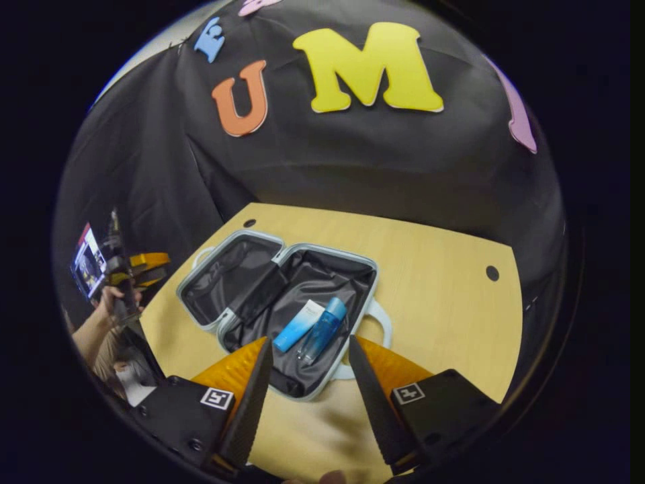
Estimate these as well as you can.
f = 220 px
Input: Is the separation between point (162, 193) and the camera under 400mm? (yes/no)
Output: No
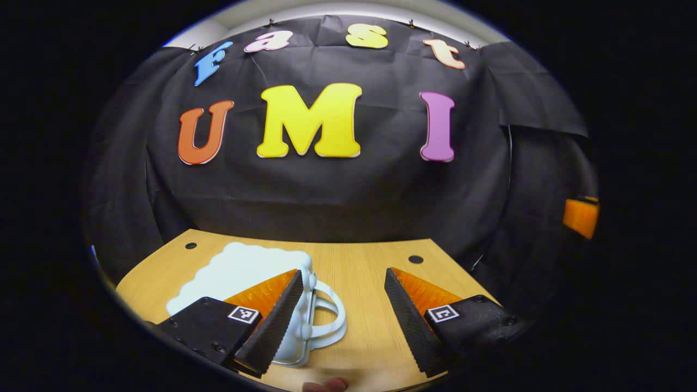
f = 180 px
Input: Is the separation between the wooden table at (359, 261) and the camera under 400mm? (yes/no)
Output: No
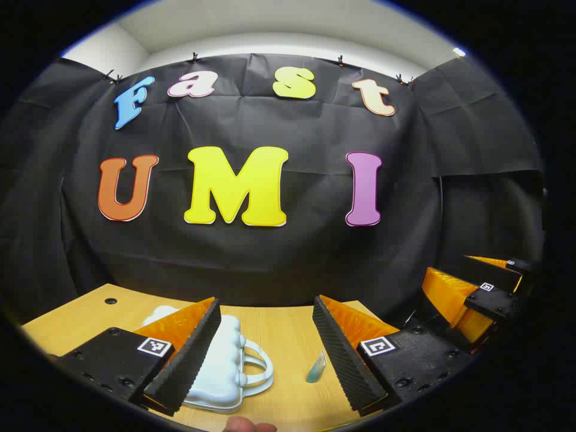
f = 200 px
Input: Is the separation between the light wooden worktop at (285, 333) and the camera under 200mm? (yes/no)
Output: No
